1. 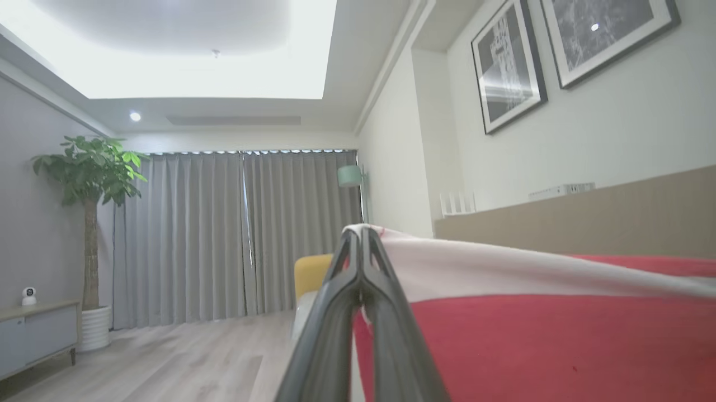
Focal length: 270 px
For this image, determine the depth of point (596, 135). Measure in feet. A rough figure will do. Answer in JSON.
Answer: {"answer_ft": 3}
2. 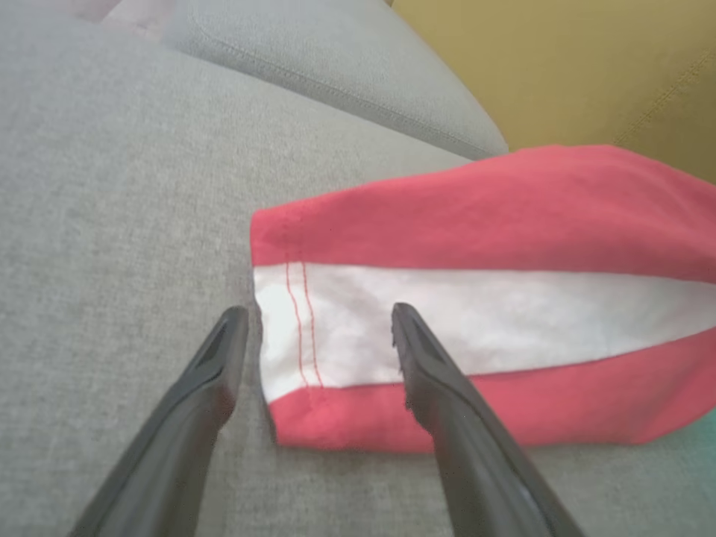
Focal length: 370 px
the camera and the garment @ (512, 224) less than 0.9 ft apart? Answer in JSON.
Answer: {"answer": true}
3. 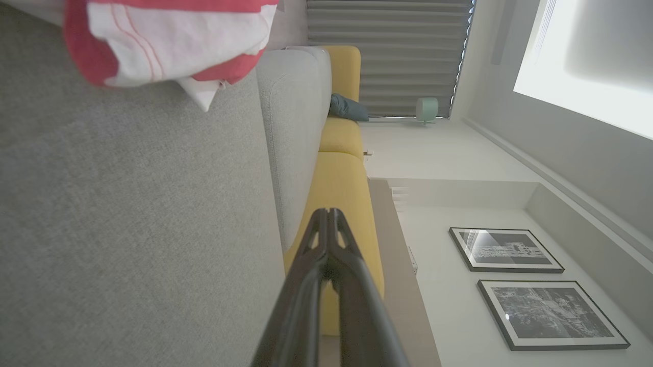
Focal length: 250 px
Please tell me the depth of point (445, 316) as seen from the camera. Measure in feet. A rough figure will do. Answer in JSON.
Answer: {"answer_ft": 4}
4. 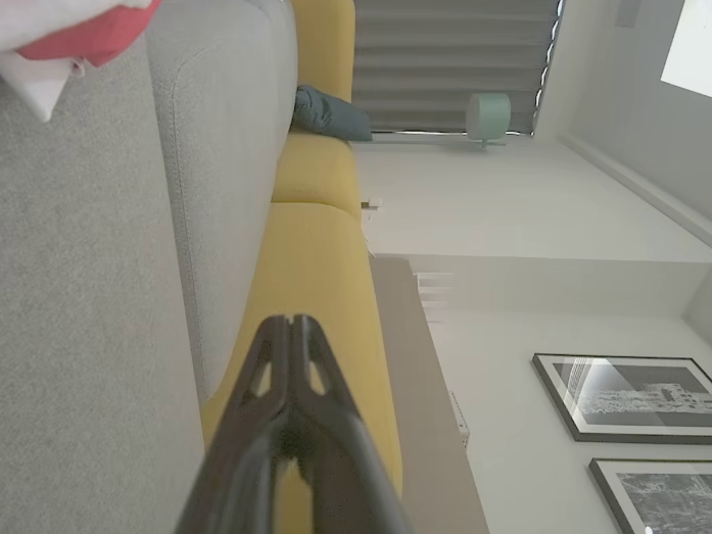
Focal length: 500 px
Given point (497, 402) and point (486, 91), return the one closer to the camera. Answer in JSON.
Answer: {"answer": "point (497, 402)"}
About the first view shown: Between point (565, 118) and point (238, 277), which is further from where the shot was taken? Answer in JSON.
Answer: {"answer": "point (238, 277)"}
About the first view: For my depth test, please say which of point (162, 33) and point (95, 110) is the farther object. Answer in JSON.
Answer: {"answer": "point (95, 110)"}
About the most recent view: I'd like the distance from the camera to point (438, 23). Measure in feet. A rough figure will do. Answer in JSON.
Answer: {"answer_ft": 12}
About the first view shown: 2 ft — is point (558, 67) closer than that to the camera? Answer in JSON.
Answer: {"answer": false}
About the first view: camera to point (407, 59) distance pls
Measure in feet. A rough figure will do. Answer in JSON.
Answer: {"answer_ft": 7}
